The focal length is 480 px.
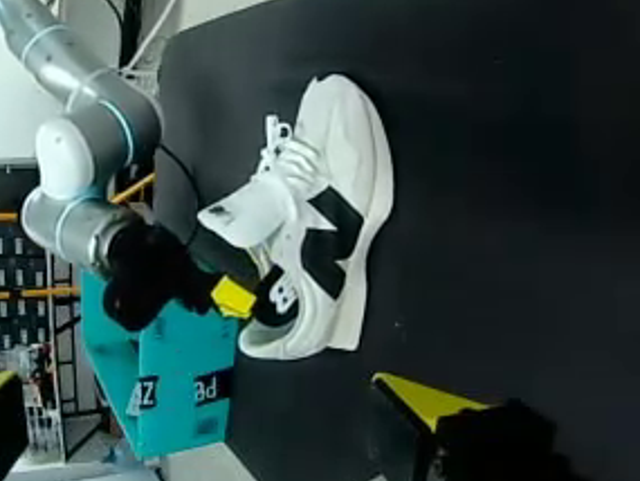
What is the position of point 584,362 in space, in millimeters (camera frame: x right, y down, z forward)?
(207, 92, 312)

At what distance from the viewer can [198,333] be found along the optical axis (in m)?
0.66

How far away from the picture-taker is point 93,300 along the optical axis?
3.043 feet

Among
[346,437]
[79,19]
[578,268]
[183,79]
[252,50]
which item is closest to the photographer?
[578,268]

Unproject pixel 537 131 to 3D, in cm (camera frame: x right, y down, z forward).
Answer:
(17.4, -7.9, 33.4)

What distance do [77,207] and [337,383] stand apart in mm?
386

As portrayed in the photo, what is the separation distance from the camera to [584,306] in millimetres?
313

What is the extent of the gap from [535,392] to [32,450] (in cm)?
378.4

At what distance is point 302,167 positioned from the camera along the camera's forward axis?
0.44 m

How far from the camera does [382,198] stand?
1.474ft

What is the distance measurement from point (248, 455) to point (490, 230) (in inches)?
21.15

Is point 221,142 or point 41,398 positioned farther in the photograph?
point 41,398

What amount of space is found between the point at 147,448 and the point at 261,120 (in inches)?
20.70

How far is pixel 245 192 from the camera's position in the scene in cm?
43.7

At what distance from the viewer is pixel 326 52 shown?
50.7 cm

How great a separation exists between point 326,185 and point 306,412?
0.31 meters

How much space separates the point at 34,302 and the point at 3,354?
79.5cm

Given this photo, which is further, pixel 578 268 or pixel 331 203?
pixel 331 203

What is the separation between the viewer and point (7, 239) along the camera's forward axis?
8.277 feet

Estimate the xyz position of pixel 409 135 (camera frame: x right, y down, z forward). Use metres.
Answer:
(0.087, -0.095, 0.433)

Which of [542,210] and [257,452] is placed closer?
[542,210]

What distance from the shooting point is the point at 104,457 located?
3.06m

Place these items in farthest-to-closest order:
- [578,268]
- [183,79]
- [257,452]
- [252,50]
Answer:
[183,79] > [257,452] > [252,50] > [578,268]
